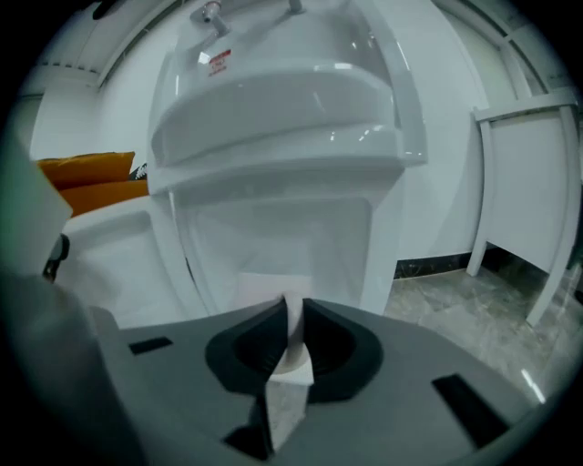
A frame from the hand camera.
the spot at pixel (370, 278) depth (from camera)	0.153 meters
the thin cup wall at (294, 335) camera range	0.098 meters
depth of the spot at pixel (404, 146)	0.076 meters
